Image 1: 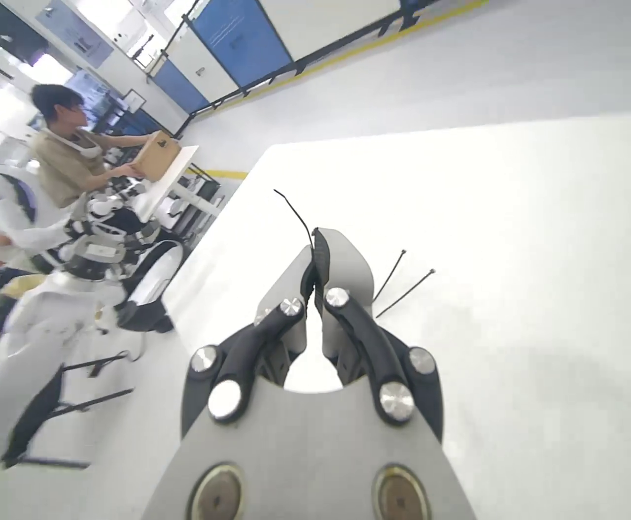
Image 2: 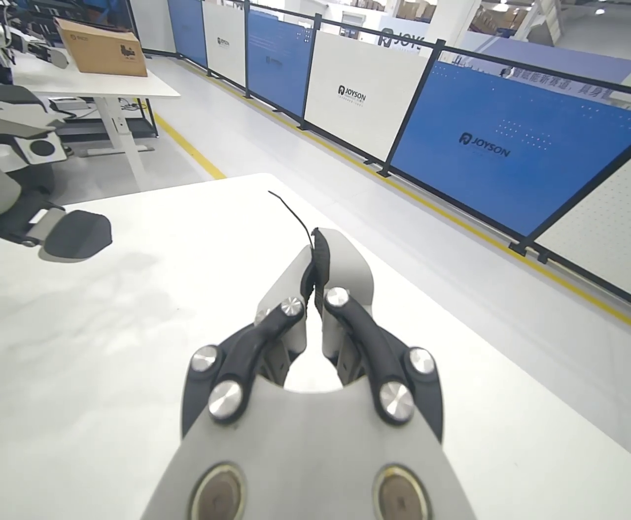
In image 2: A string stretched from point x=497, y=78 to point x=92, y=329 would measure 231.4 cm.
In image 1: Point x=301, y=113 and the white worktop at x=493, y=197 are 228.2 cm apart.
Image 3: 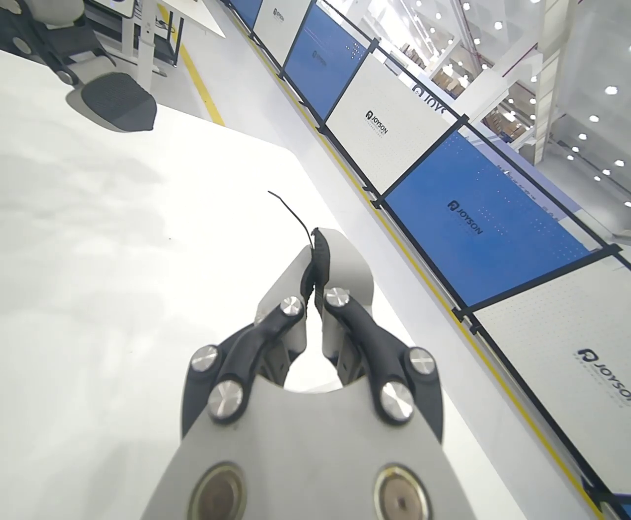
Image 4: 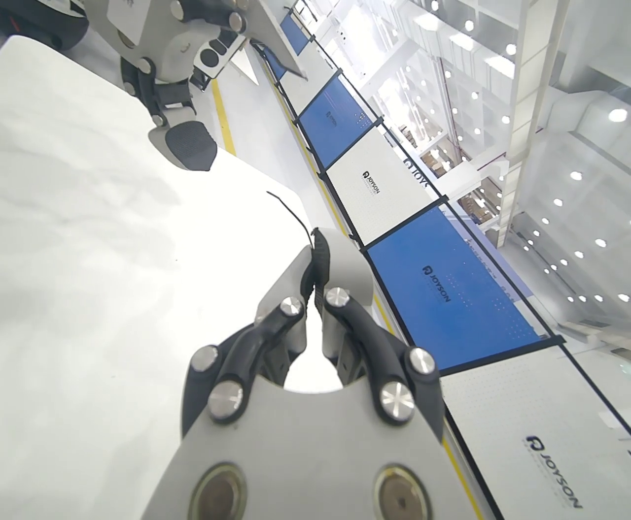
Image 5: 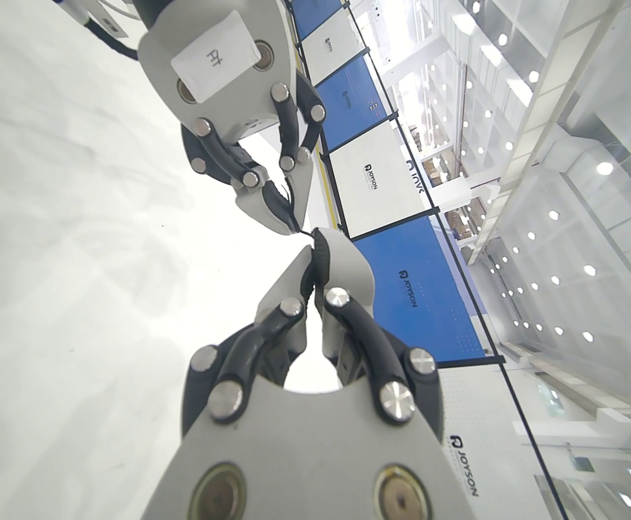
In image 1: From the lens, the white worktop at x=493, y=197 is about 27.8 cm away.
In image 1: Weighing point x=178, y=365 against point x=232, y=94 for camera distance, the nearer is point x=178, y=365.
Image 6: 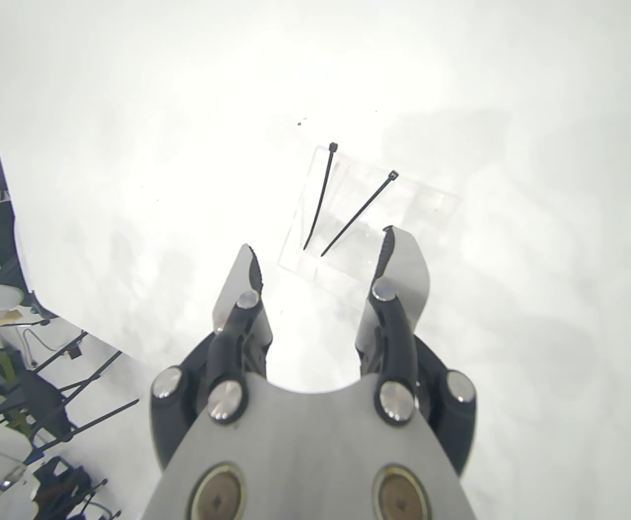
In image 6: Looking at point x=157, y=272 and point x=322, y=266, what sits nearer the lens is point x=322, y=266.
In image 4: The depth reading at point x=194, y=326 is 27.3 cm.
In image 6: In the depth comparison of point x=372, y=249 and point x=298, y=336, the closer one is point x=372, y=249.
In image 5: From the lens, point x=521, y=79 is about 305.0 cm away.
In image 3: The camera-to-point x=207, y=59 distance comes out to 199.1 cm.
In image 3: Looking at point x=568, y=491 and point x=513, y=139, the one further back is point x=513, y=139.
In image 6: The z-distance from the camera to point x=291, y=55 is 16.7 cm.
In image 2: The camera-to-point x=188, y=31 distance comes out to 347.7 cm.
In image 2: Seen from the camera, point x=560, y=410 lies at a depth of 34.4 cm.
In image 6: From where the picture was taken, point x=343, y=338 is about 20.7 cm away.
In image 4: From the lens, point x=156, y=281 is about 26.7 cm away.
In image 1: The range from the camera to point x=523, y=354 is 20.4 cm.
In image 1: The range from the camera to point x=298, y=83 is 245.9 cm.
